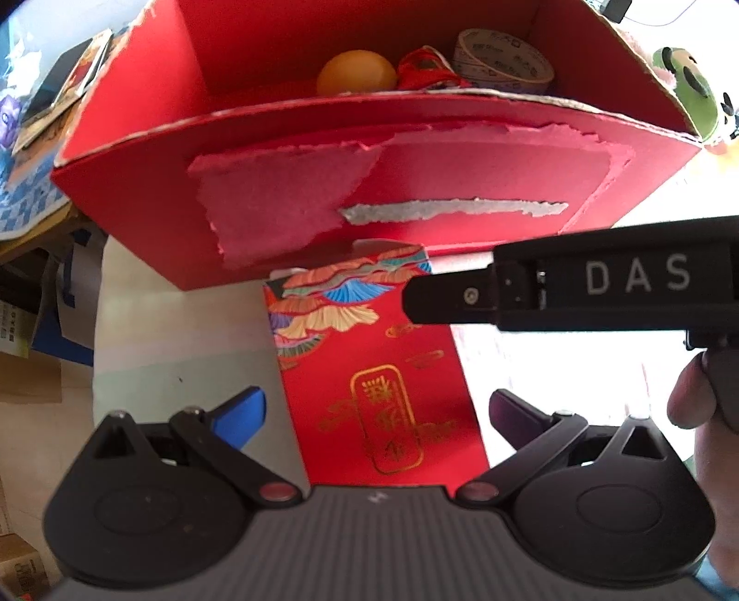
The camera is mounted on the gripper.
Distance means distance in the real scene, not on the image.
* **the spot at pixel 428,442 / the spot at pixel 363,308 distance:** 7 centimeters
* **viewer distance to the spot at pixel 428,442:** 14 centimeters
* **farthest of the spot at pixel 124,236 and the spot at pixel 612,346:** the spot at pixel 612,346
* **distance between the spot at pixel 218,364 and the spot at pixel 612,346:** 26 centimeters
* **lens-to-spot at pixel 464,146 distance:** 11 centimeters
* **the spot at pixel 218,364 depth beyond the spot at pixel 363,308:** 3 centimeters
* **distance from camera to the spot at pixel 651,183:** 15 centimeters
